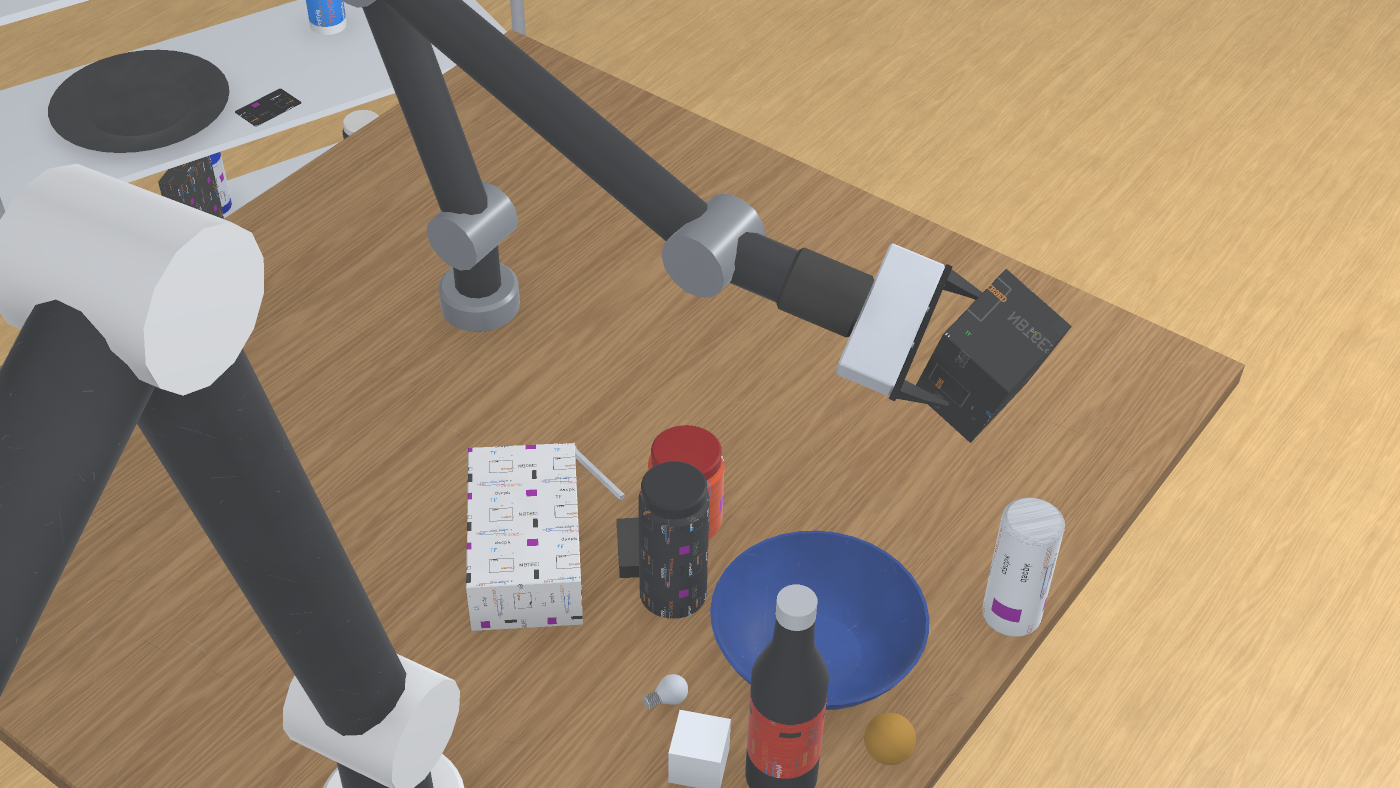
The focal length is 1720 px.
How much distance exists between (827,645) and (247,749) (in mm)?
502

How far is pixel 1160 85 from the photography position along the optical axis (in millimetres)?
3210

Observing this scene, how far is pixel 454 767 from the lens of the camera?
4.555 feet

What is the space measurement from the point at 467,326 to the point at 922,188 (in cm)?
137.4

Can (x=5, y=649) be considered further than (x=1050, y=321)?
No

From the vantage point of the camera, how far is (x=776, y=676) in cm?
130.0

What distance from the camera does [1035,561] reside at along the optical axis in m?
1.45

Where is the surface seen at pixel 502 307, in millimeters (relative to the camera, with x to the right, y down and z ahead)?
(-205, -90, 1784)

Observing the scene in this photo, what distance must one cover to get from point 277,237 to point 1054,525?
0.94m

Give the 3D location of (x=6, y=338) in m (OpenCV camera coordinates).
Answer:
(-1.079, -0.086, 2.674)

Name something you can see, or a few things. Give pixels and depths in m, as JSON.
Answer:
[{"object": "bowl", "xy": [851, 613], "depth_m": 1.537}, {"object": "bottle", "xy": [788, 698], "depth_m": 1.304}]

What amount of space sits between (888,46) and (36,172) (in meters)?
1.58

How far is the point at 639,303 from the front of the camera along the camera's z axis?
1836 mm

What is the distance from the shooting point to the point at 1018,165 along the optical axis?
3030mm

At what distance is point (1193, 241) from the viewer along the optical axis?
9.480 feet

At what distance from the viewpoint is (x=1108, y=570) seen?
7.814ft

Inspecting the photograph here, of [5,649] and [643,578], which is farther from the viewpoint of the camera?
[643,578]

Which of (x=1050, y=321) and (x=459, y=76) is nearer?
(x=1050, y=321)
